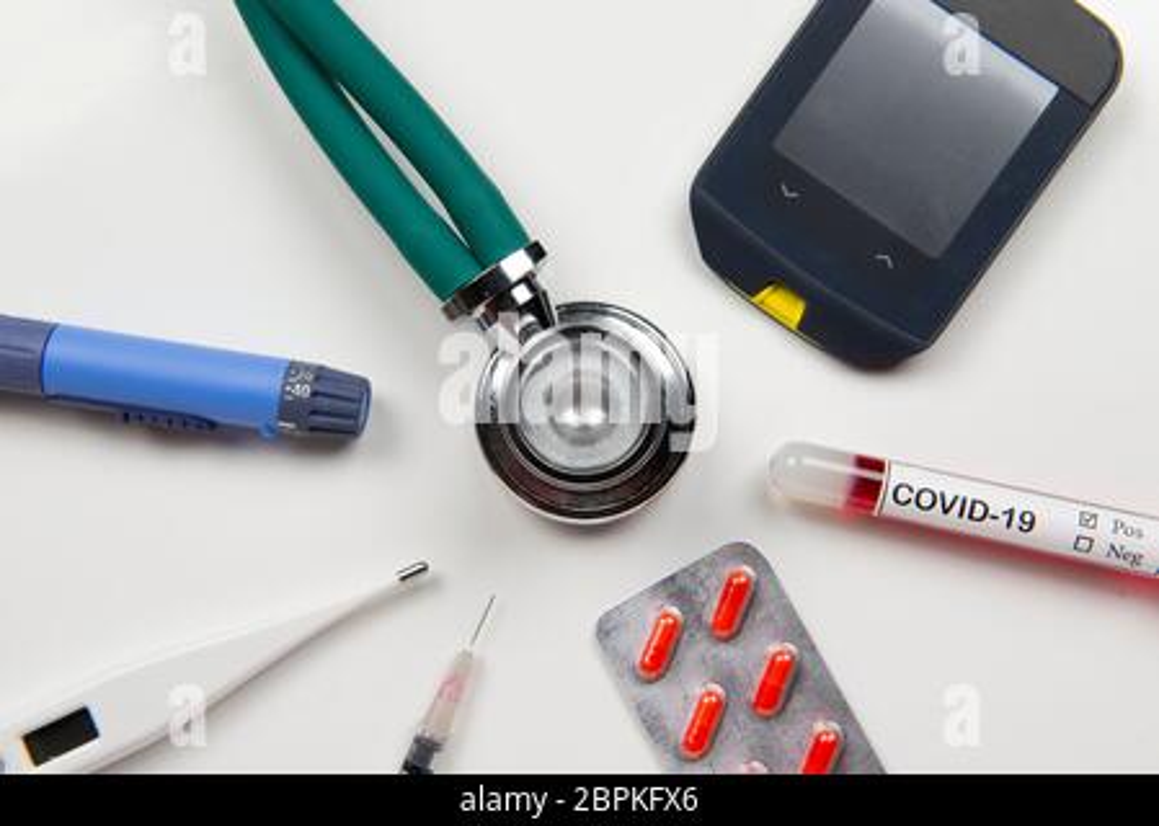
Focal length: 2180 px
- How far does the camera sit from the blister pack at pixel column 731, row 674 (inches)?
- about 17.6 inches
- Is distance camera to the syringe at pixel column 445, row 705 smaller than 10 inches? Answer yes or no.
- no
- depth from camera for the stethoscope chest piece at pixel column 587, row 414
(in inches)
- about 17.3 inches
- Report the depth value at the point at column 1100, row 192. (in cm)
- about 45.9 centimeters
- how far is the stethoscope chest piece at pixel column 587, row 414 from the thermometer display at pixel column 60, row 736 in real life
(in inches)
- about 4.9 inches
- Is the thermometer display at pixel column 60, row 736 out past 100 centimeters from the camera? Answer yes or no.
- no
